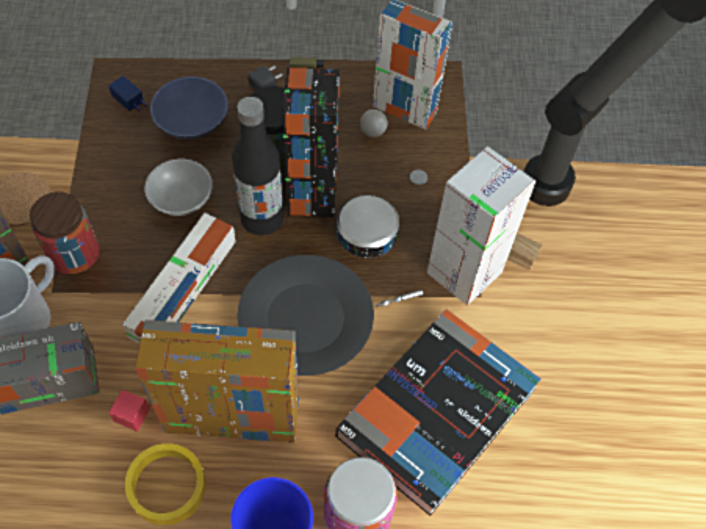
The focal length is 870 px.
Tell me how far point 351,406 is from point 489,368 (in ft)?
0.579

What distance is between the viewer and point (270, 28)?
225.7cm

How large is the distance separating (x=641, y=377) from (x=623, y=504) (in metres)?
0.169

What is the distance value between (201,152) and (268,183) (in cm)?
21.0

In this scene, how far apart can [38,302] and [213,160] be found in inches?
13.20

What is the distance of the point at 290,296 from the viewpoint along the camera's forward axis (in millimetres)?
1150

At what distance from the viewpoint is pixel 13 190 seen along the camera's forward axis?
1.223 m

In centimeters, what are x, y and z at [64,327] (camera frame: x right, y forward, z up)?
(-34.9, 103.7, -7.6)

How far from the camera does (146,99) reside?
1.320 meters

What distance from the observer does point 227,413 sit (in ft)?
3.214

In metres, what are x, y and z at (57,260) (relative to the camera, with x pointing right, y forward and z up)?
(-0.388, 1.126, 0.005)

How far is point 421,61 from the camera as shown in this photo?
119.9 cm

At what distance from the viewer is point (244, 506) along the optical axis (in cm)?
94.6

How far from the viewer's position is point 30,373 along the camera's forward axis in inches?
39.58

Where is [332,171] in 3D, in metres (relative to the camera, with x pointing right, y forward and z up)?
(-0.027, 1.128, 0.120)

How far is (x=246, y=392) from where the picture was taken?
91.9 cm
